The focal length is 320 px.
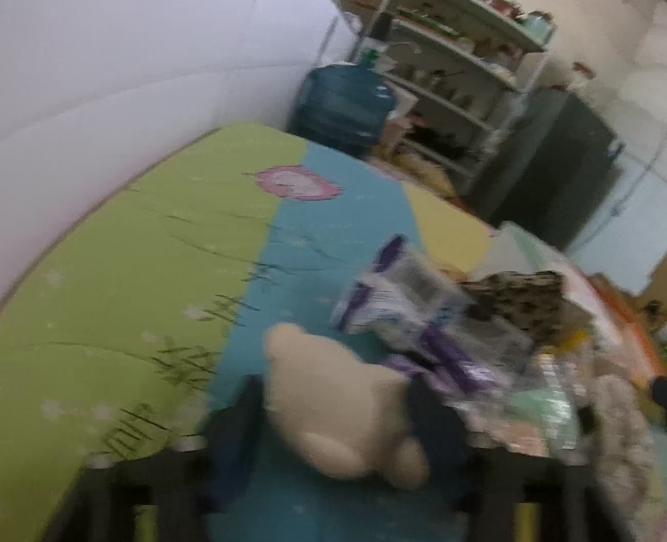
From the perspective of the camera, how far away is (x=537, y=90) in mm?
1593

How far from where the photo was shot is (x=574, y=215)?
1679mm

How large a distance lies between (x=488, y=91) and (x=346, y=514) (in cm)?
237.5

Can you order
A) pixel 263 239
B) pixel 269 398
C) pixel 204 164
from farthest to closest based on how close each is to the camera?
pixel 204 164 > pixel 263 239 > pixel 269 398

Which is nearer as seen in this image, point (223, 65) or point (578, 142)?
point (223, 65)

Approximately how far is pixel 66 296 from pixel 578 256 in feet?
8.05

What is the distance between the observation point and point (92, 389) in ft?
0.30

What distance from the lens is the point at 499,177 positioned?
1.84m

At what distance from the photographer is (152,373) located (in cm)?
10.7

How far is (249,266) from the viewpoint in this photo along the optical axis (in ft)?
0.57

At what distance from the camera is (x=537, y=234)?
1812mm

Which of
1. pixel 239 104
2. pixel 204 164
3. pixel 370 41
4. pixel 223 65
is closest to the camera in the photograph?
pixel 204 164

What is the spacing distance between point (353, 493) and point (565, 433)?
109 mm

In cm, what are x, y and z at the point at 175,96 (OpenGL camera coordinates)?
(-14.1, 15.9, -22.7)

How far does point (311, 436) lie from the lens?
85mm

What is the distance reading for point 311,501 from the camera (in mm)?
93

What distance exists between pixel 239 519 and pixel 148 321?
9.2cm

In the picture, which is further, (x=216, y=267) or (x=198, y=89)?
(x=198, y=89)

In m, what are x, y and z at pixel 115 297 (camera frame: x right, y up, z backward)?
(-0.104, -0.010, -0.124)

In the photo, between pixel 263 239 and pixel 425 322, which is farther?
pixel 263 239

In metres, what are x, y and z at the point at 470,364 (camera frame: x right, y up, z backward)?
(0.066, -0.044, -0.137)

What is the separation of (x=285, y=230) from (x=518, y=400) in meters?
0.17

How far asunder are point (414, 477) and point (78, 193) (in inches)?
9.37
